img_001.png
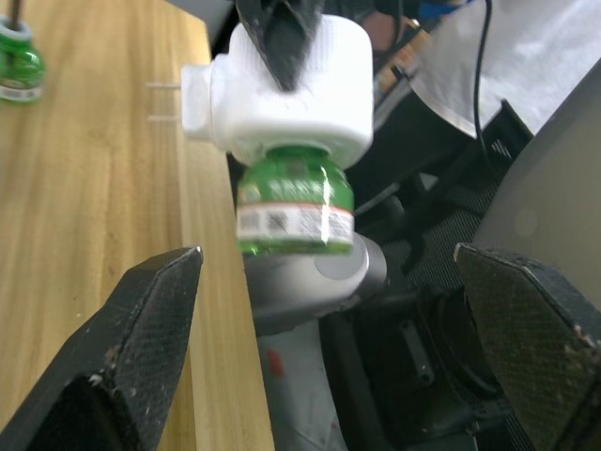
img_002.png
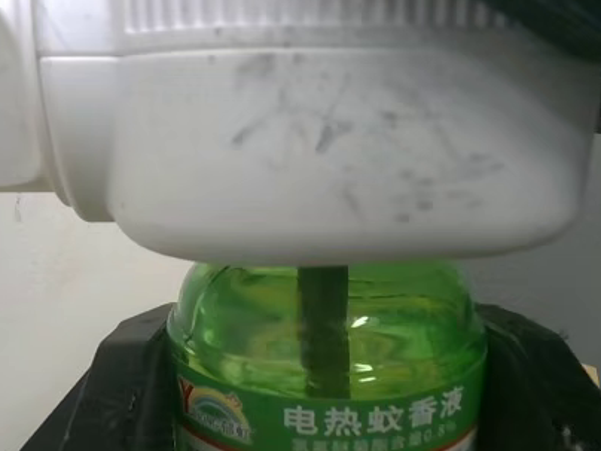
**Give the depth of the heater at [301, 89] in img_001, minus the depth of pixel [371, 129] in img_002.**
5.0 centimetres.

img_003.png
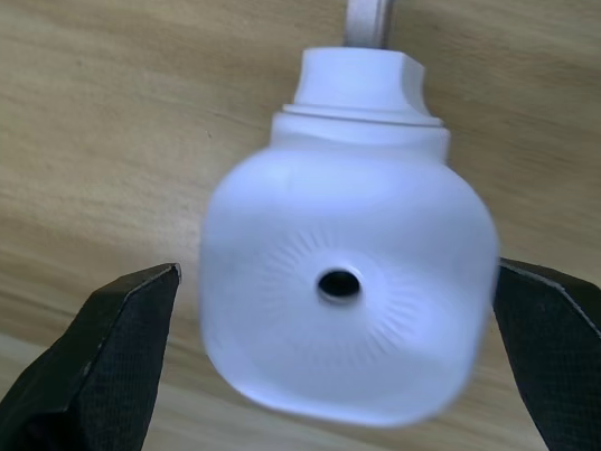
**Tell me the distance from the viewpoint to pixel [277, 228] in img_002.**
5.6 centimetres.

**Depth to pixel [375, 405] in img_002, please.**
6.4 centimetres.

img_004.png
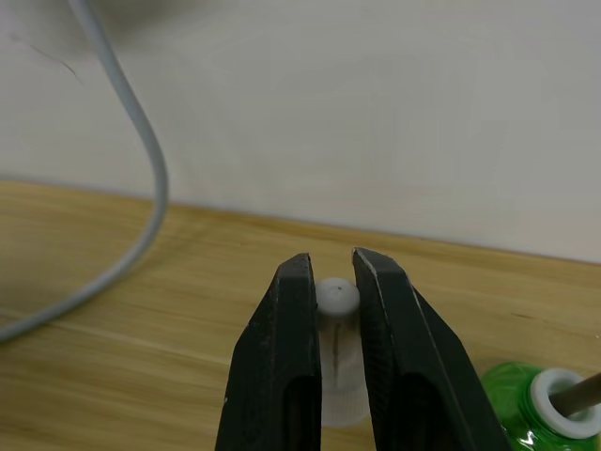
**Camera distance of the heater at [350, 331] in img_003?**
8.2 centimetres.

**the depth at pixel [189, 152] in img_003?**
13.1 centimetres.

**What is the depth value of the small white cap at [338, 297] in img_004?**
8.5 centimetres.

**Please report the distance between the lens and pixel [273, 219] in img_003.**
7.7 centimetres.

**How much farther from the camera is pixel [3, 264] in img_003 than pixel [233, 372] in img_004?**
8.2 centimetres.

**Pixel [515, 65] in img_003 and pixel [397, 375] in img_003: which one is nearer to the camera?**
Pixel [397, 375] in img_003.

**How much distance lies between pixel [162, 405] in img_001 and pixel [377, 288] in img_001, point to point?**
34.7 centimetres.

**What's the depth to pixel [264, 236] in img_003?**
7.8 centimetres.

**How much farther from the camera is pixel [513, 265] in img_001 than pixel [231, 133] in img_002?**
2.4 centimetres.

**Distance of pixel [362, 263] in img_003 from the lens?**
7.7 centimetres.

